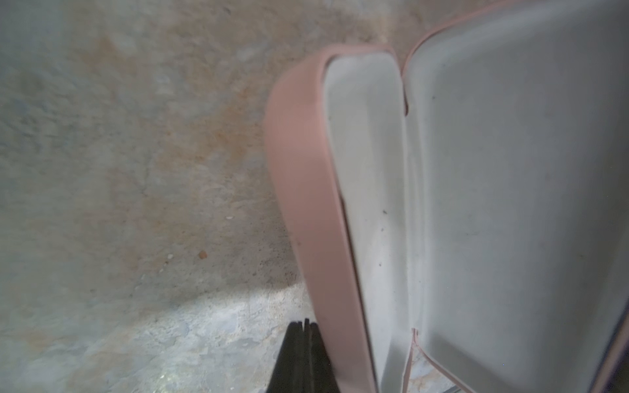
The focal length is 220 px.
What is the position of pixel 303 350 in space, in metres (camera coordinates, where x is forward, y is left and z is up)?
(0.075, 0.001, -0.047)

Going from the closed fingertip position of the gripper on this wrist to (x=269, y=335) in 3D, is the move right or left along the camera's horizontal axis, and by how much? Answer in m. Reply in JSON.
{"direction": "left", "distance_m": 0.019}

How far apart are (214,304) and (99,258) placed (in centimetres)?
4.5

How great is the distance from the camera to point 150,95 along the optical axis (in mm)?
67

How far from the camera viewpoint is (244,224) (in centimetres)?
9.0

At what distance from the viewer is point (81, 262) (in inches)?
3.04

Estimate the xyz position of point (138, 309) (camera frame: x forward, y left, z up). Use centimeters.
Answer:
(8.9, 6.8, -4.0)

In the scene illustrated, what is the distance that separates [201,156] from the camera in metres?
0.077

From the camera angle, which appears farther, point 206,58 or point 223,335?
point 223,335

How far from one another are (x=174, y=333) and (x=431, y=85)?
0.484ft

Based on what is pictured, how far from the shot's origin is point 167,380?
105 millimetres

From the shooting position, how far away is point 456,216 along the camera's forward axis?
97mm

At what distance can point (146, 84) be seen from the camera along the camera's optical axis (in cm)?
6.6

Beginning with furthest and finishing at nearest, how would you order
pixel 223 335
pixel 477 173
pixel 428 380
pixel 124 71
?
pixel 428 380
pixel 223 335
pixel 477 173
pixel 124 71

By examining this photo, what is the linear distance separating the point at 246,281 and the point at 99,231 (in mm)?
56

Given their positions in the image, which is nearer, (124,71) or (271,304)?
(124,71)

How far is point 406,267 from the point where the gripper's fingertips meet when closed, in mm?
63

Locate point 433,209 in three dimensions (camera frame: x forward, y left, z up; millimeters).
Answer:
(107, -61, -3)

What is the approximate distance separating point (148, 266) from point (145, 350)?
0.041 m

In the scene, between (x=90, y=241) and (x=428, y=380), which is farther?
(x=428, y=380)

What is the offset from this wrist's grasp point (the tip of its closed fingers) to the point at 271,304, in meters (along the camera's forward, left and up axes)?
(0.012, 0.017, 0.005)

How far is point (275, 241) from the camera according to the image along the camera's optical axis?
9.6cm

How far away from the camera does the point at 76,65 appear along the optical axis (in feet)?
0.198

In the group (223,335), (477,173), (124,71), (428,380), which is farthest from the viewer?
(428,380)

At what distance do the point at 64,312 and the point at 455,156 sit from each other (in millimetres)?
161

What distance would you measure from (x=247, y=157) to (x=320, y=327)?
0.206 feet

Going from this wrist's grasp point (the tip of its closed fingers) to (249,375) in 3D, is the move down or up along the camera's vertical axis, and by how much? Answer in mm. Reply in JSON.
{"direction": "down", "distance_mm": 37}
